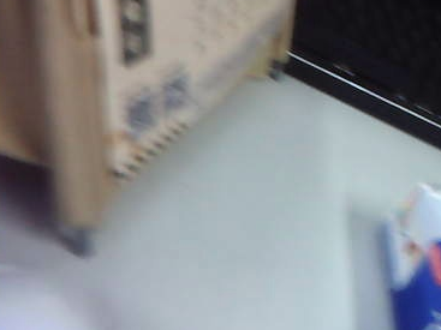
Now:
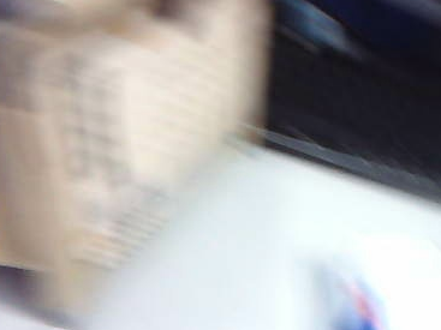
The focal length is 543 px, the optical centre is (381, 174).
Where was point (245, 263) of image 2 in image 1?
[276, 195]
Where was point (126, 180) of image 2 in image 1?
[152, 63]
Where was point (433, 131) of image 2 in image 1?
out of view
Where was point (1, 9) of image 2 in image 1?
out of view
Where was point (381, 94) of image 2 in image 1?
[421, 31]
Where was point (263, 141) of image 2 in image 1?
[293, 65]
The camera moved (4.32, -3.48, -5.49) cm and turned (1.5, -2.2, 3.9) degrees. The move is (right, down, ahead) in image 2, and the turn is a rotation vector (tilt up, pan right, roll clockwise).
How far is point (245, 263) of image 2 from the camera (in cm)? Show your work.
In image 1: (276, 195)
Lens distortion: small
With the camera's turn undone = (276, 195) rotated by (-1.5, 2.2, -3.9) degrees = (299, 215)
Parallax in x = 299 - 245 = 54 px
Pixels from centre = 299 - 381 = -82 px
Depth = (focal length * move right - pixels from centre * move ahead) / parallax = (543 * 4.32 - (-82) * (-5.49)) / 54 = (2345.76 - 450.18) / 54 = 1895.58 / 54 = 35.1 cm
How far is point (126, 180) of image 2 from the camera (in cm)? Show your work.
In image 1: (152, 63)
Lens distortion: small
With the camera's turn undone = (152, 63) rotated by (-1.5, 2.2, -3.9) degrees = (171, 94)
Parallax in y = 94 - 180 = -86 px
Pixels from centre = 94 - 174 = -80 px
Depth = (focal length * move down - pixels from centre * move ahead) / parallax = (543 * (-3.48) - (-80) * (-5.49)) / (-86) = (-1889.64 - 439.2) / (-86) = -2328.84 / (-86) = 27.1 cm
